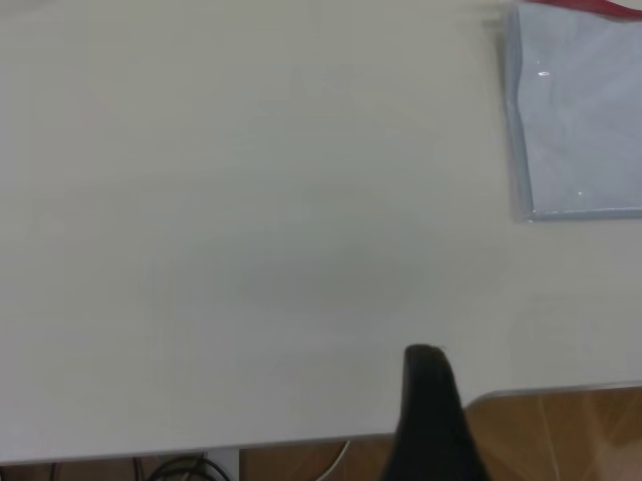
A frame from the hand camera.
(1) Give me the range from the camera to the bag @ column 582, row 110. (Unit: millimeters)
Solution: About 561 millimeters from the camera.
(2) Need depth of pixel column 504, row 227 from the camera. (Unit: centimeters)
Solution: Maybe 52.2 centimeters.
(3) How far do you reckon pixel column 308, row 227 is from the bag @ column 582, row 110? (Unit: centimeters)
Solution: Approximately 27.2 centimeters.
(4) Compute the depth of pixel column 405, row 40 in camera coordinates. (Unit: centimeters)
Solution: Pixel column 405, row 40 sits about 60.7 centimeters away.
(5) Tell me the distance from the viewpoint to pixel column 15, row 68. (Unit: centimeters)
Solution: 59.5 centimeters from the camera.
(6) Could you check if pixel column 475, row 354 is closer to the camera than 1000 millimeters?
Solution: Yes
